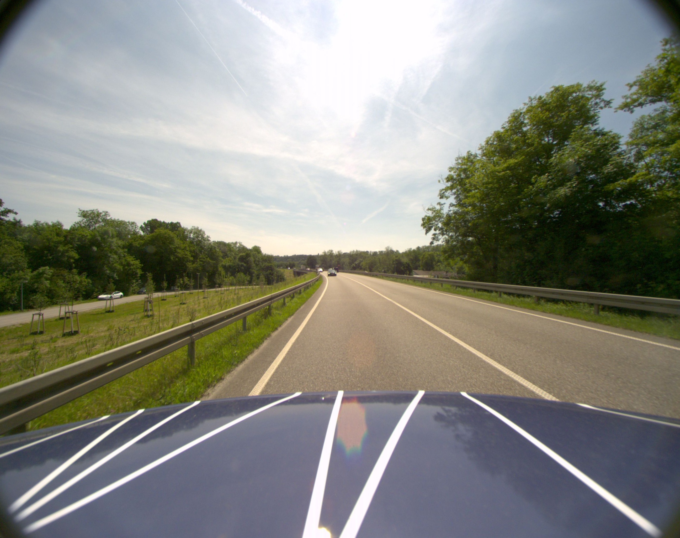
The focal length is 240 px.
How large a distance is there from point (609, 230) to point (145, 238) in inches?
3346

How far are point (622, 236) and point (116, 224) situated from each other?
288 feet

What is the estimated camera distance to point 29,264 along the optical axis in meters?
35.0

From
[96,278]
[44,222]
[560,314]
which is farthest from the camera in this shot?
[96,278]

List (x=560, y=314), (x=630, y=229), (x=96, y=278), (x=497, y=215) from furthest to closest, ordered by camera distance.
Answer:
(x=96, y=278) → (x=497, y=215) → (x=630, y=229) → (x=560, y=314)

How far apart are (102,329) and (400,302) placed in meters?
24.6

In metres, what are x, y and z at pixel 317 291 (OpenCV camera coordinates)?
(-1.80, 1.49, 18.04)

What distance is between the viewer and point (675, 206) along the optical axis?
27.2 ft

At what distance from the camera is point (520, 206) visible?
1363 centimetres

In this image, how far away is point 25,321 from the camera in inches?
1019

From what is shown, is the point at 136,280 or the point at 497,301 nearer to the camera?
the point at 497,301

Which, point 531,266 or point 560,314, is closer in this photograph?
point 560,314

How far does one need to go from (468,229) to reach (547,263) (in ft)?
28.4

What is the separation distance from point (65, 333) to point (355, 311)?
2496cm

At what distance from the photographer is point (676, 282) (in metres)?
7.21

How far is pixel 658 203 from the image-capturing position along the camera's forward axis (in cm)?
868

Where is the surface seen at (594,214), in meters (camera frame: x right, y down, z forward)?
(11.50, -2.60, 10.84)

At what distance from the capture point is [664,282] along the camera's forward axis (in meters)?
7.55

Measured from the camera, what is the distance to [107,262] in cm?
4751

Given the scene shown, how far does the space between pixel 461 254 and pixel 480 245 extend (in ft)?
8.62

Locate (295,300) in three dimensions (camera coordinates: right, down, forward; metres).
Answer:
(-2.23, 1.40, 11.64)

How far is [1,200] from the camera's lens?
53.9 metres

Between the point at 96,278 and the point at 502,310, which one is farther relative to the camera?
the point at 96,278
